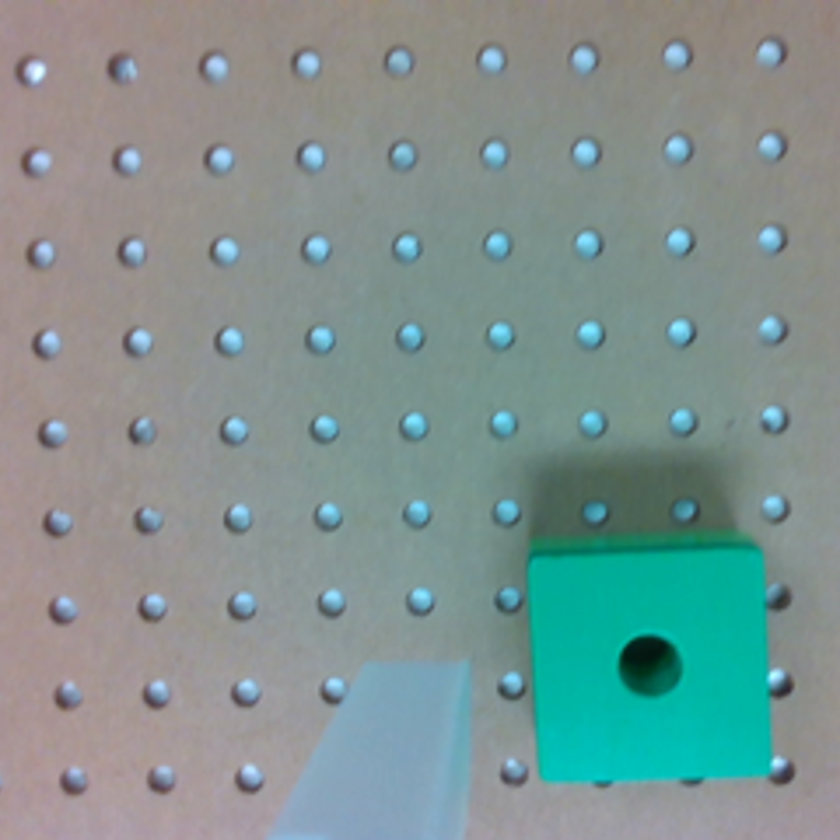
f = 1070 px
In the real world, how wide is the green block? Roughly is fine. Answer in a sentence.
The physical width of the green block comes out to 6 centimetres.
